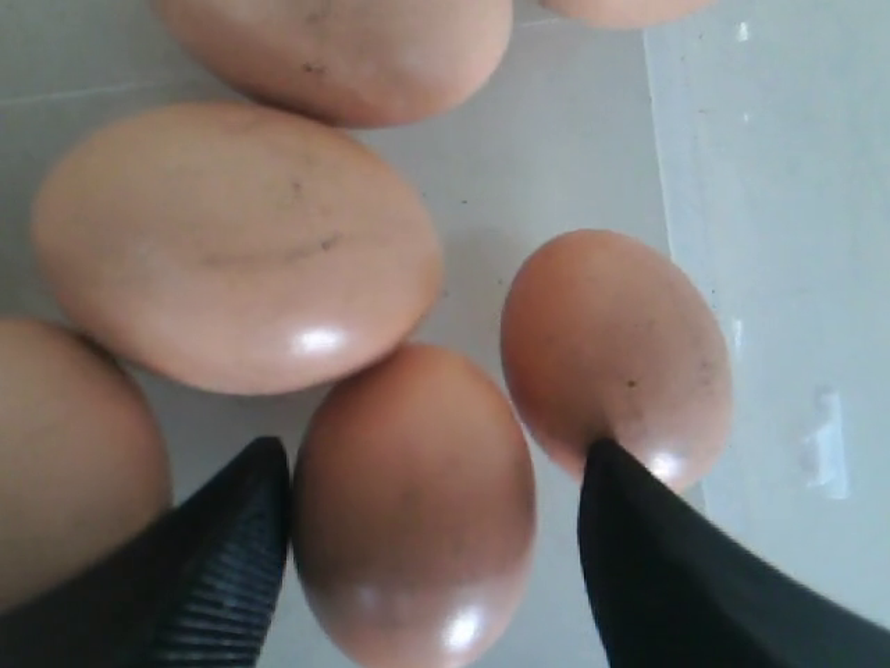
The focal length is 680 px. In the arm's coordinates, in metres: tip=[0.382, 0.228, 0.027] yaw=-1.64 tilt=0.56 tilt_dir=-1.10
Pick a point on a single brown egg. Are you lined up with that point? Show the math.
Single brown egg: at (413, 503)
Spot straight below the gripper: (439, 486)
Offset right in the image ≈ -0.011 m
Offset up in the image ≈ 0.003 m
Image right, in the arm's axes = (cos(yaw), sin(yaw)) = (cos(-1.64), sin(-1.64)) = (-0.069, -0.998)
Image up, in the arm's axes = (-sin(yaw), cos(yaw)) = (0.998, -0.069)
Move = offset right × image right + offset up × image up = -0.011 × (-0.069, -0.998) + 0.003 × (0.998, -0.069) = (0.004, 0.011) m
New position = tip + move = (0.382, 0.228) + (0.004, 0.011) = (0.386, 0.239) m
Distance to move = √(0.004² + 0.011²) = 0.012 m
Lined up (within 0.02 m)? 0.012 < 0.02, so yes
